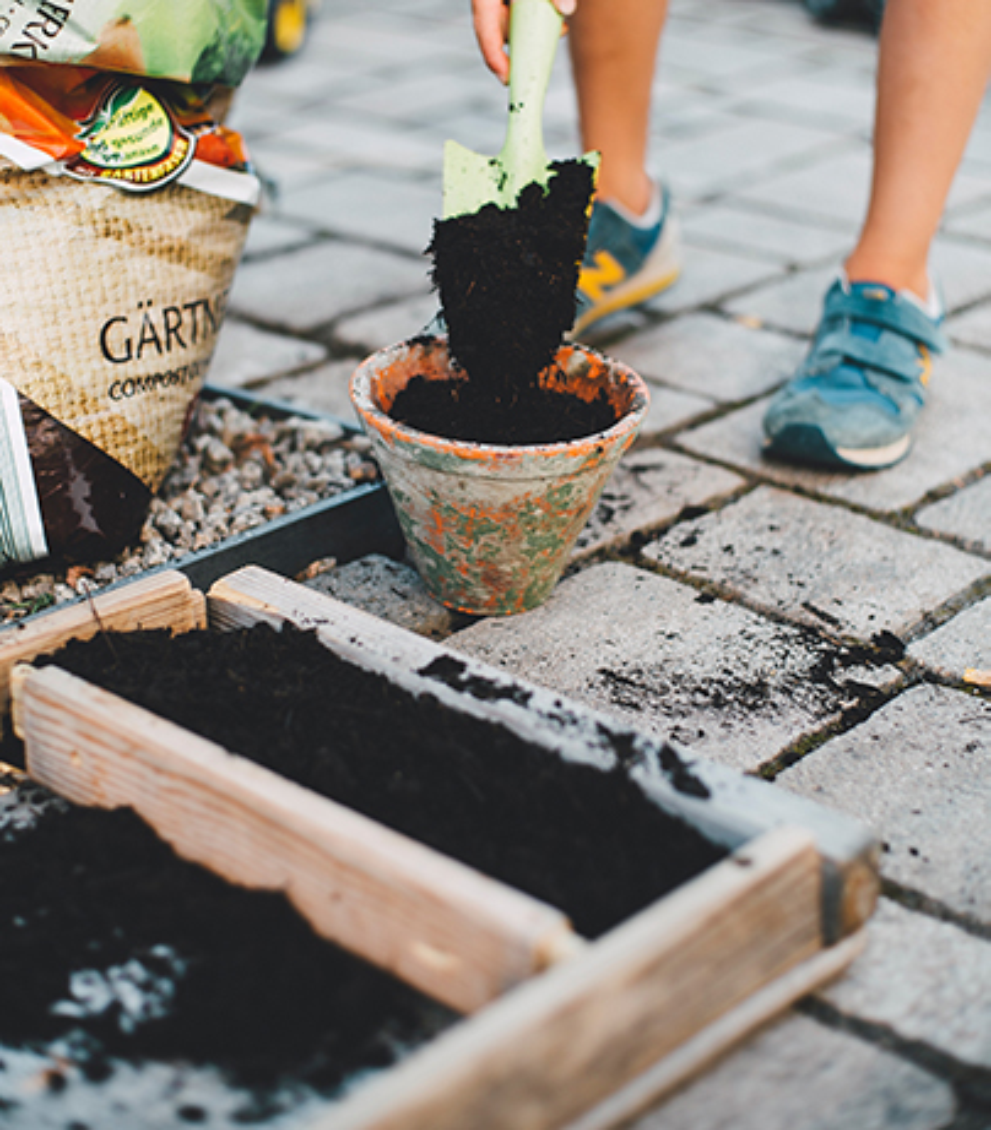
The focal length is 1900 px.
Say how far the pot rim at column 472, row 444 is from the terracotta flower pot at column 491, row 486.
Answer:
approximately 2.9 cm
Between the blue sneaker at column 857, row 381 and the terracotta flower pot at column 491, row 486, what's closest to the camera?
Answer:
the terracotta flower pot
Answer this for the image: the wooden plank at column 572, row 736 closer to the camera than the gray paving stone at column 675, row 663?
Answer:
yes
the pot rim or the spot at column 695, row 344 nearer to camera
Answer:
the pot rim
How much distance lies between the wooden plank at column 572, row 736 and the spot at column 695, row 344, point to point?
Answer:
approximately 66.6 cm
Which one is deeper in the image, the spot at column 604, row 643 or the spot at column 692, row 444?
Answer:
the spot at column 692, row 444
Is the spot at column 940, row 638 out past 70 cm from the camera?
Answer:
yes
